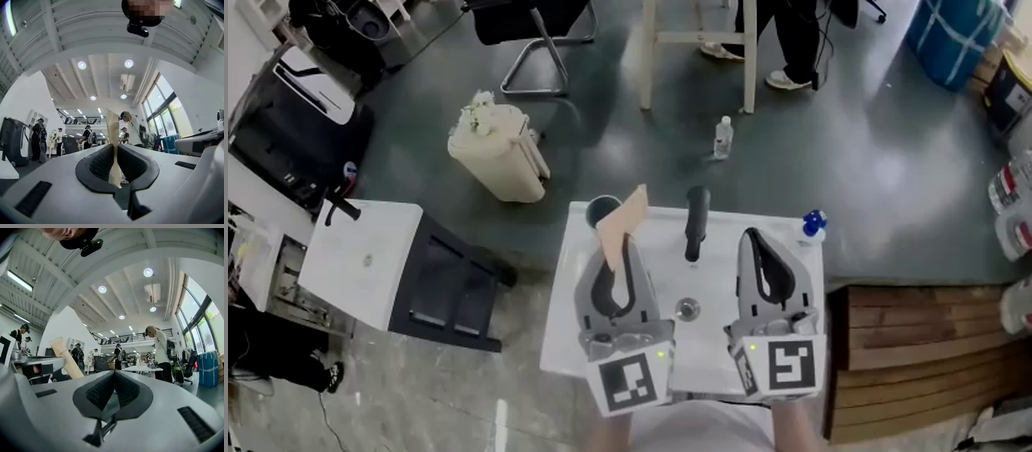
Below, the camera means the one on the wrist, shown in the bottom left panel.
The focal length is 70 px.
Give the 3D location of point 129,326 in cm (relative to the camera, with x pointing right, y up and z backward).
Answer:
(169.9, 133.1, -613.9)

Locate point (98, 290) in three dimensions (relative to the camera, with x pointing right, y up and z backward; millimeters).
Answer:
(-846, 3106, -3546)

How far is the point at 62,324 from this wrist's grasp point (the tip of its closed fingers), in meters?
3.691

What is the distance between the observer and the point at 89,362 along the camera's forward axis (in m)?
4.056

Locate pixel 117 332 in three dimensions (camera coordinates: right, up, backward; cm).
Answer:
(62.1, 85.8, -692.5)

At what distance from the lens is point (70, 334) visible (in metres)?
3.284

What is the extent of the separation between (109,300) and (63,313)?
388.6 centimetres

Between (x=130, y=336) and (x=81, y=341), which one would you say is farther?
(x=130, y=336)

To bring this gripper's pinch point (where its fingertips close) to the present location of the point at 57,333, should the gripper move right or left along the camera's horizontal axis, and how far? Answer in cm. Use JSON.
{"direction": "left", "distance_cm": 244.2}

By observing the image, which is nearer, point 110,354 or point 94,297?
point 94,297

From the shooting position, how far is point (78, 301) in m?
5.193

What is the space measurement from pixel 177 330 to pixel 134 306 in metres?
4.061

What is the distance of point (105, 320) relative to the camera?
24.488 feet

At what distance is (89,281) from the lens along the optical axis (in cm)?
110.7

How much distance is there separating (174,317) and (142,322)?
2.795 metres

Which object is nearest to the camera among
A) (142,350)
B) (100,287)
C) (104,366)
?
(104,366)

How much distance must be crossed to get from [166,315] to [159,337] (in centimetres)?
535.0

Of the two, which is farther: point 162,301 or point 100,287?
point 162,301

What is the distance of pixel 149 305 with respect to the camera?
4.783 metres

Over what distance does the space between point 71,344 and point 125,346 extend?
4.301 metres

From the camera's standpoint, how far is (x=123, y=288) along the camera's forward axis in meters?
4.008

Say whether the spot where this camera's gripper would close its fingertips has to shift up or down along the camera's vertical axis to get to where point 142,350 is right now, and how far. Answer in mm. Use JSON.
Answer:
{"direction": "down", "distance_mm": 1036}

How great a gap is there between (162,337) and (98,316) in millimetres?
6982

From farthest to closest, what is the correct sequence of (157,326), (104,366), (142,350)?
(142,350) → (157,326) → (104,366)

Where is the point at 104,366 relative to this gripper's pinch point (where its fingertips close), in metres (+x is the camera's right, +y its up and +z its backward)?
(-0.198, -0.620, -1.506)

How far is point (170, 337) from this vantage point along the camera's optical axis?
418.5 cm

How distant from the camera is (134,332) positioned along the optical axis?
6045 mm
